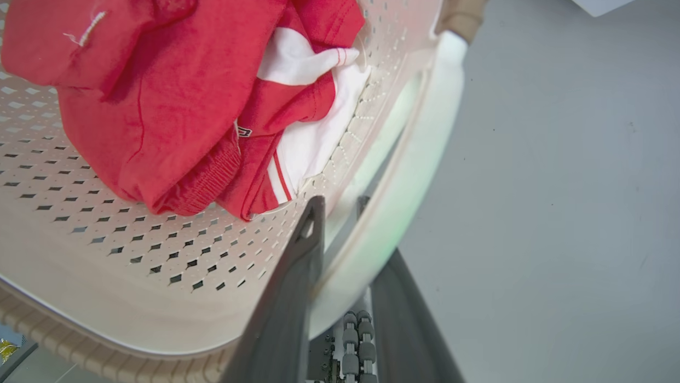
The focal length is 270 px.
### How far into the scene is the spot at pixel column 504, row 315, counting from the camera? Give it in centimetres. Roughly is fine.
46cm.

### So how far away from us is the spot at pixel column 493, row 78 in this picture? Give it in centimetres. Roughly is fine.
41cm.

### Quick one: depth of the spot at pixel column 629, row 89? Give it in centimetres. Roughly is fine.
42cm.

